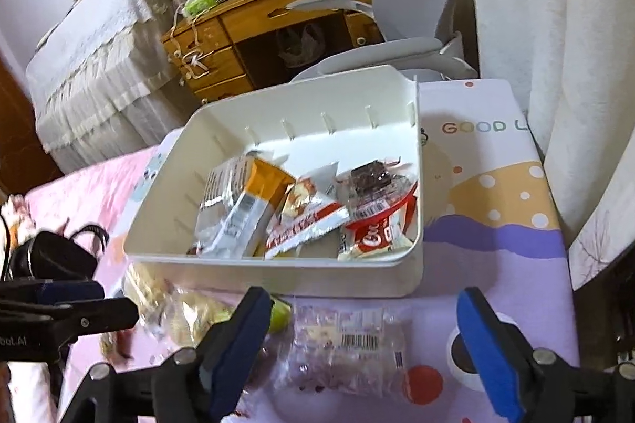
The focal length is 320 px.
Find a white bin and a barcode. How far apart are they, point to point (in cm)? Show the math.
White bin: pixel (355, 118), depth ≈ 40.5 cm
Barcode: pixel (357, 341), depth ≈ 22.3 cm
Offset across the image ≈ 21.3 cm
Depth offset = 40.5 - 22.3 = 18.2 cm
Straight-line distance = √(offset across the image² + depth offset²) = √(21.3² + 18.2²) = 28.0 cm
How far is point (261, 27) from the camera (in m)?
1.09
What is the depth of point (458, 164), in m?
0.35
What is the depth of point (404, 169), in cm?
35.4
